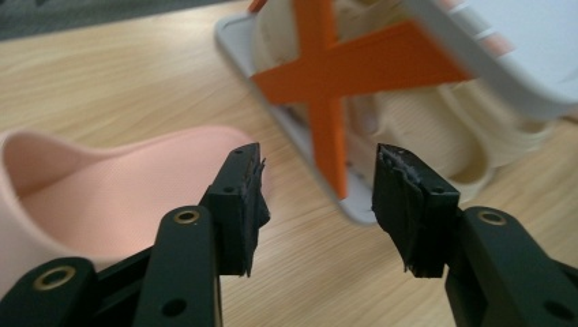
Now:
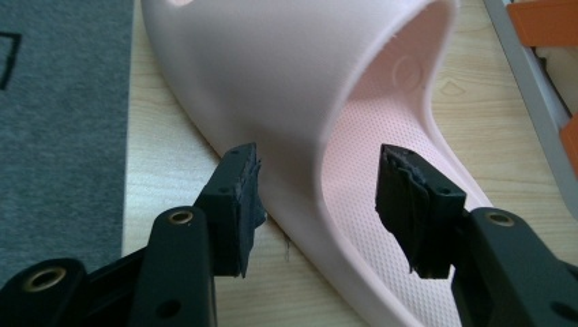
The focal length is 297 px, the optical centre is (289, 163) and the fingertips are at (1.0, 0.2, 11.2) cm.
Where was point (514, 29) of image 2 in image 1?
[263, 93]
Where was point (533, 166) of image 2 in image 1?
[308, 198]
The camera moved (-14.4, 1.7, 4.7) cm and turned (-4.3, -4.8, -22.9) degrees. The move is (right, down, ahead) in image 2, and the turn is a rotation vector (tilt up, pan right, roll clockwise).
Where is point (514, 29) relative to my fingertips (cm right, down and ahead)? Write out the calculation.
Match in image 1: (263, 93)
Lens distortion: small
With the camera's turn undone = (263, 93) rotated by (4.3, 4.8, 22.9) degrees = (321, 70)
Parallax in x = 321 − 514 = -193 px
Pixels from centre = 321 − 289 = 32 px
Depth = (focal length × move right − pixels from centre × move ahead) / parallax = (297 × (-14.4) − 32 × 4.7) / (-193) = (-4276.8 − 150.4) / (-193) = -4427.2 / (-193) = 22.9 cm
Right of the camera ≈ 17.6 cm
Down from the camera ≈ -10.5 cm
Offset = (right, down, depth) − fingertips = (17.6, -10.5, 22.9) − (1.0, 0.2, 11.2) = (16.6, -10.7, 11.7) cm
Between the fingers? no
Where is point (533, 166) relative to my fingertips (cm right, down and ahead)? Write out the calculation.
Match in image 1: (308, 198)
Lens distortion: small
With the camera's turn undone = (308, 198) rotated by (4.3, 4.8, 22.9) degrees = (322, 186)
Parallax in x = 322 − 533 = -211 px
Pixels from centre = 322 − 289 = 33 px
Depth = (focal length × move right − pixels from centre × move ahead) / parallax = (297 × (-14.4) − 33 × 4.7) / (-211) = (-4276.8 − 155.1) / (-211) = -4431.9 / (-211) = 21.0 cm
Right of the camera ≈ 17.5 cm
Down from the camera ≈ 0.2 cm
Offset = (right, down, depth) − fingertips = (17.5, 0.2, 21.0) − (1.0, 0.2, 11.2) = (16.5, 0.0, 9.8) cm
Between the fingers? no
